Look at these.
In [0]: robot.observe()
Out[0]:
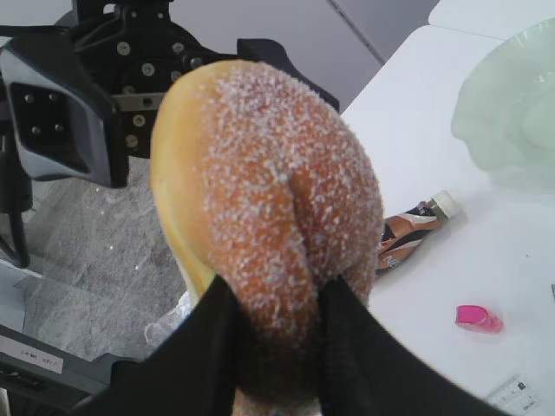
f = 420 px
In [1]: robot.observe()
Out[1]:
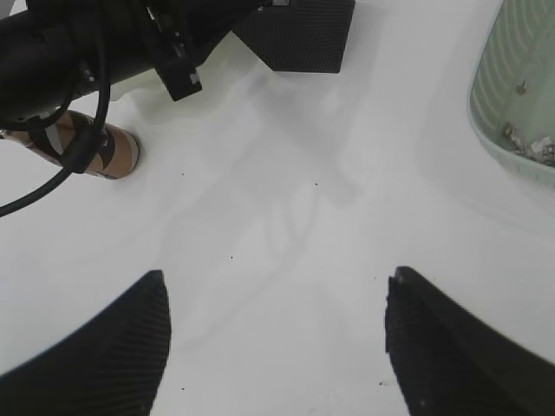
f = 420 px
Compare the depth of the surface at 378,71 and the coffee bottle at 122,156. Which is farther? the coffee bottle at 122,156
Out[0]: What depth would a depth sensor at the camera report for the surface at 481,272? 47.9 cm
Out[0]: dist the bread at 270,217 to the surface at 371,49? 137.8 cm
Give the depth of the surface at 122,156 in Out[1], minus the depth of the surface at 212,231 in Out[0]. 36.3 cm
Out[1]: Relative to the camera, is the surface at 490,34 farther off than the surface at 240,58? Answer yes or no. no
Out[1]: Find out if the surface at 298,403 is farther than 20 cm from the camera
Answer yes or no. yes
